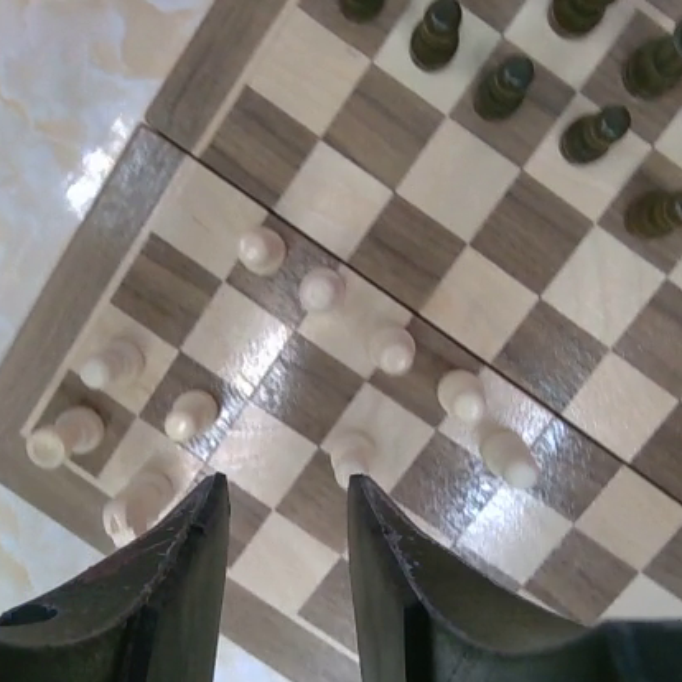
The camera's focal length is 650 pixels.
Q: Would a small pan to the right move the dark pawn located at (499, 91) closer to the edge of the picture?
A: no
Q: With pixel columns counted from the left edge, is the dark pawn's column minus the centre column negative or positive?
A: positive
